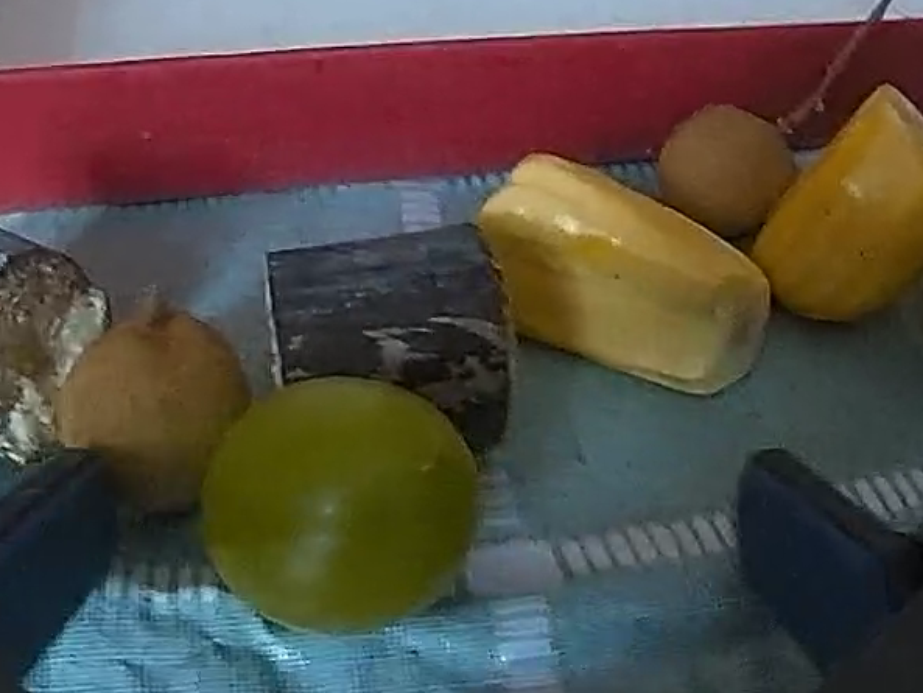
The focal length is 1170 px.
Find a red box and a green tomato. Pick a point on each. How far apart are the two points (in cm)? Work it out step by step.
Red box: pixel (35, 89), depth ≈ 21.3 cm
Green tomato: pixel (338, 497), depth ≈ 13.1 cm
Gap across the image ≈ 8.4 cm
Depth gap = 21.3 - 13.1 = 8.2 cm
Distance = √(gap across the image² + depth gap²) = √(8.4² + 8.2²) = 11.7 cm
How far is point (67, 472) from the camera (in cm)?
12.6
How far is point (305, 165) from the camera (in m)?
0.23
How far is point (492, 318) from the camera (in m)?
0.17
